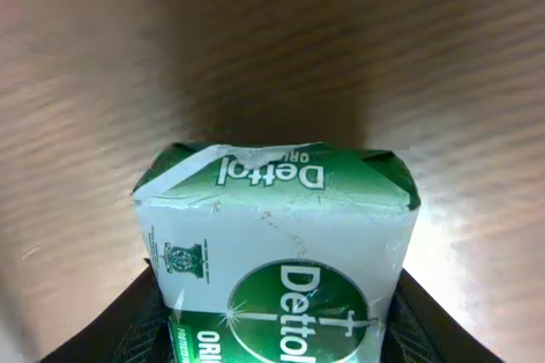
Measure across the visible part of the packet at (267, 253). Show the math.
True span: about 4.9 cm
Endpoints: (148, 253), (405, 253)
Span in pixels = 405 - 148 = 257 px
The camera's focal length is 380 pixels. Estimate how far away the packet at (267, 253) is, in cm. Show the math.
Depth = focal length * true span / span in pixels = 380 * 4.9 / 257 = 7.2 cm
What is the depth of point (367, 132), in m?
0.104
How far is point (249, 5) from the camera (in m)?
0.093
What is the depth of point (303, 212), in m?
0.065
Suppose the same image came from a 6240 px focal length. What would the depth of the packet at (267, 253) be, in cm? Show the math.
Depth = focal length * true span / span in pixels = 6240 * 4.9 / 257 = 119.0 cm
